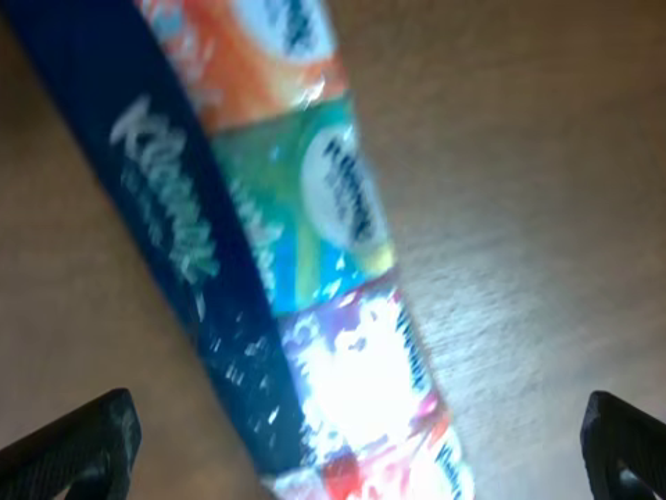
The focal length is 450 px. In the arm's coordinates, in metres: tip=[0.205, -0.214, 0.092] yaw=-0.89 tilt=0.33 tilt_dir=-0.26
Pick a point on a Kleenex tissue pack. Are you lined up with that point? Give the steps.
Kleenex tissue pack: pixel (290, 278)
Where the gripper would land: (324, 337)
Offset right in the picture ≈ -0.010 m
Offset up in the picture ≈ 0.020 m
Picture right, in the arm's axes = (cos(yaw), sin(yaw)) = (cos(-0.89), sin(-0.89)) = (0.629, -0.777)
Picture up, in the arm's axes = (-sin(yaw), cos(yaw)) = (0.777, 0.629)
Move = offset right * picture right + offset up * picture up = -0.010 * (0.629, -0.777) + 0.020 * (0.777, 0.629) = (0.009, 0.020) m
Target = tip + move = (0.205, -0.214) + (0.009, 0.020) = (0.214, -0.194) m
Length of the move = sqrt(0.009^2 + 0.020^2) = 0.022 m
Lined up (within 0.02 m)? 0.022 >= 0.02, so no
